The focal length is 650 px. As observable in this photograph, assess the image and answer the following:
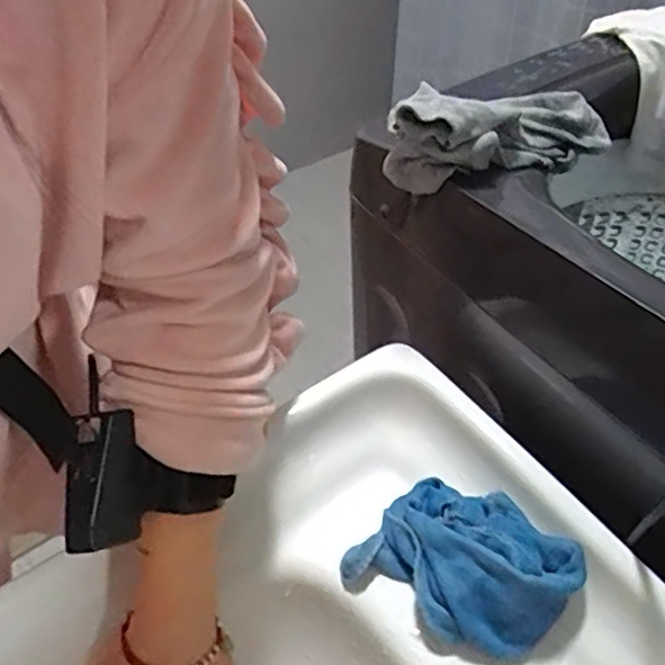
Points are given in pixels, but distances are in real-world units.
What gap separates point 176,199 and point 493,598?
0.299m

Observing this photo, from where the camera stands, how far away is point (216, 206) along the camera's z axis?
1.132 feet

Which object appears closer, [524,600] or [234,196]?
[234,196]

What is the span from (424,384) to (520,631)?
0.601 ft

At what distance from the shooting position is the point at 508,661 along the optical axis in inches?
16.08

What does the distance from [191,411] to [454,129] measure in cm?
25.5

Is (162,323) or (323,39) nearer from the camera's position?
(162,323)

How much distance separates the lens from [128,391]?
38.3 centimetres

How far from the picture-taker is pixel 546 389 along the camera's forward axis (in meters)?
0.507

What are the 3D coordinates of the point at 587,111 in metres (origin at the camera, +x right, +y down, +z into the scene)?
(0.225, -0.194, 0.539)

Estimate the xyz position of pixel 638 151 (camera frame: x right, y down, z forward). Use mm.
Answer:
(350, -207, 698)

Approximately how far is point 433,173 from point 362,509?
0.846 ft

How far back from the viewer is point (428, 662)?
0.420 meters

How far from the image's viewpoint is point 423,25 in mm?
1454

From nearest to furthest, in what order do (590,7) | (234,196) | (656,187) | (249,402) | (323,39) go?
(234,196) → (249,402) → (656,187) → (590,7) → (323,39)

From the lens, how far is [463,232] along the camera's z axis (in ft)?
1.922

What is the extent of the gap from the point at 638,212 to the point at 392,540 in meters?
0.591

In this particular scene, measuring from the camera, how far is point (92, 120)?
26.4 centimetres

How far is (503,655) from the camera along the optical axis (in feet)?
1.341

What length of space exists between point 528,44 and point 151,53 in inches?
51.21

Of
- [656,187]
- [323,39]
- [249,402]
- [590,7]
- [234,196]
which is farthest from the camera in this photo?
[323,39]

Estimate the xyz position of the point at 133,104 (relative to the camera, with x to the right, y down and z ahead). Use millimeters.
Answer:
(-81, -93, 266)

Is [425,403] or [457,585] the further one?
[425,403]
